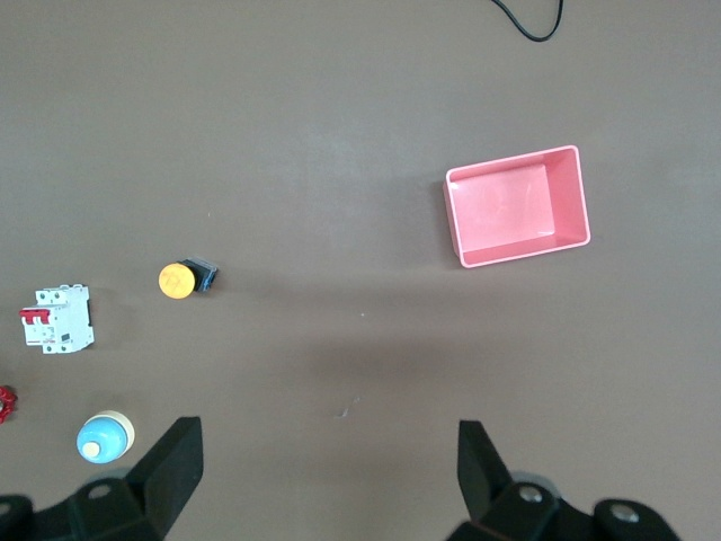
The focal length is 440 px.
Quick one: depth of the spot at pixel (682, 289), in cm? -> About 55.3 cm.
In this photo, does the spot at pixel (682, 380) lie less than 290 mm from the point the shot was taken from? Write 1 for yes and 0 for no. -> 0
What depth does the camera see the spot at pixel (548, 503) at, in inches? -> About 4.0 in.
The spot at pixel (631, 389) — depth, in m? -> About 0.569 m.
